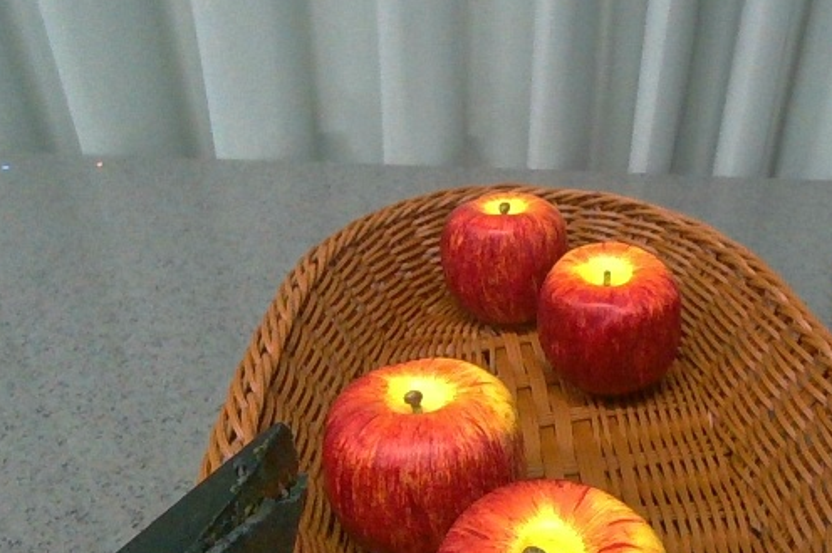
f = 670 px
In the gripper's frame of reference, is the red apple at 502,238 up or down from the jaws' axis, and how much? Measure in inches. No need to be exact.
Down: 3 inches
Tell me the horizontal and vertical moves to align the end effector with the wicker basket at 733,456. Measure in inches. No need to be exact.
Right: 4 inches, down: 6 inches
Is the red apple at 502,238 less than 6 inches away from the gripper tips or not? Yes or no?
No
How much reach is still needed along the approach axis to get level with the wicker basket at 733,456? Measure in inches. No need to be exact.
5 inches
